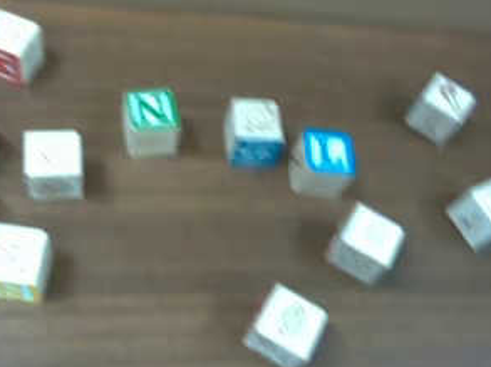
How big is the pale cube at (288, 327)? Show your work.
True span ≈ 4.0 cm
Edge pixels: (270, 361), (306, 298)
Span in pixels = sqrt((306 - 270)^2 + (361 - 298)^2) = 73 px
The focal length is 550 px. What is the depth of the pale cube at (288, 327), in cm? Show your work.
Distance from the camera = focal length * true span / span in pixels = 550 * 4.0 / 73 = 30.1 cm
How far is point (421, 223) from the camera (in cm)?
36.2
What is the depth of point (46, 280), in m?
0.299
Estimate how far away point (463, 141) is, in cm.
40.3
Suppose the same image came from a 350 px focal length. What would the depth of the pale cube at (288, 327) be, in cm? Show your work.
Distance from the camera = focal length * true span / span in pixels = 350 * 4.0 / 73 = 19.2 cm
